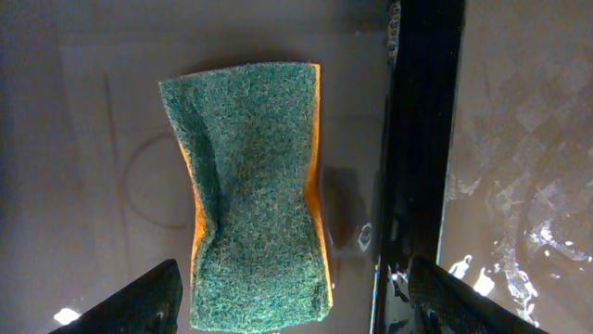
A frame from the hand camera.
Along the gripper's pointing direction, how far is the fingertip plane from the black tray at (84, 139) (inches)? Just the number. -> 1.7
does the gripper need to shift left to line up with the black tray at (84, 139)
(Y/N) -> Y
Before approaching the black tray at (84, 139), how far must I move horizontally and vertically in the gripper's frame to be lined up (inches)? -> 3.4 to the left and 1.1 up
